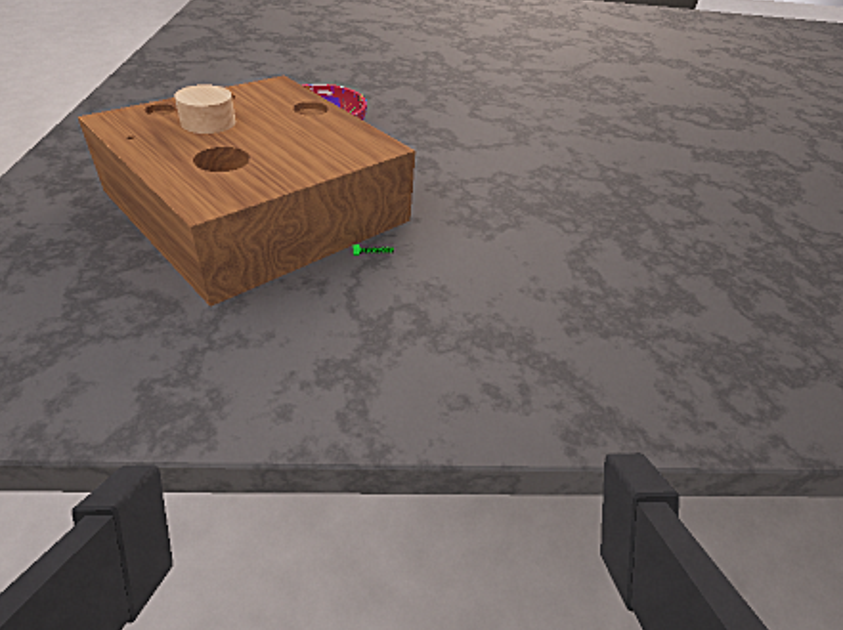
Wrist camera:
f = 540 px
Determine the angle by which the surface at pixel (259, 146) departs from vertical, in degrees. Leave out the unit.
89
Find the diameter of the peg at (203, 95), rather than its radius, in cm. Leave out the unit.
4.2
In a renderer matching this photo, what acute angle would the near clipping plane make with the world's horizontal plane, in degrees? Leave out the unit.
48
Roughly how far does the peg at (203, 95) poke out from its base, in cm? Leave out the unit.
2.2
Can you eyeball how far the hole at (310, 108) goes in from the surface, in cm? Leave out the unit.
0.6
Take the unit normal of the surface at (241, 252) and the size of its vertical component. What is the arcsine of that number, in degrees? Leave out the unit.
0
